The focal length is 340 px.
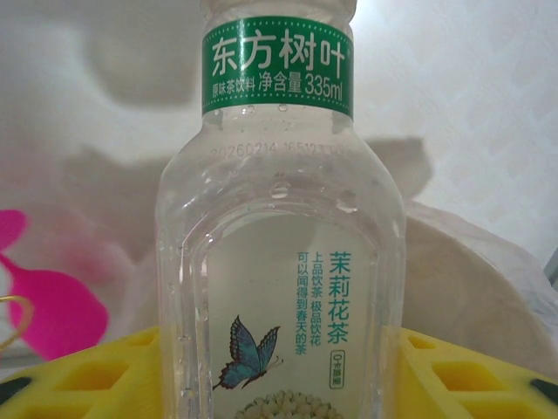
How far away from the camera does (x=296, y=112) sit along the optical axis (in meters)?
0.07

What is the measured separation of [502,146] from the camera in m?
0.35

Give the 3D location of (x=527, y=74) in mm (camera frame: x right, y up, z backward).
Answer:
(218, 121, -299)

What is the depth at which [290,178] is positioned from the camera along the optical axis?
67 mm

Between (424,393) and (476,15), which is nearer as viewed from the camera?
(424,393)

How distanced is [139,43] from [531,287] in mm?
324

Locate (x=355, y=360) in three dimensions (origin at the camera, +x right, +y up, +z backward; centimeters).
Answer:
(1.5, -2.9, -6.6)

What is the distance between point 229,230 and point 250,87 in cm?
3.1

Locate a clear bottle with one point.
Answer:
[279,262]

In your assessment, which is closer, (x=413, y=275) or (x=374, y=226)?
(x=374, y=226)

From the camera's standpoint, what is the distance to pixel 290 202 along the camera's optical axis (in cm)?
6.5

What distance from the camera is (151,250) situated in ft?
1.35

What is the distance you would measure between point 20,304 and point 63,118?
19.6 cm

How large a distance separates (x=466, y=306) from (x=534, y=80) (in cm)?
21.5

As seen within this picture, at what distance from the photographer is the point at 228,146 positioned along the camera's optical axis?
73 millimetres

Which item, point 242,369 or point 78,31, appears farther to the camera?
point 78,31

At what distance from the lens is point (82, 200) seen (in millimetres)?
356

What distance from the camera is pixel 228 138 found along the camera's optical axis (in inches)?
2.93
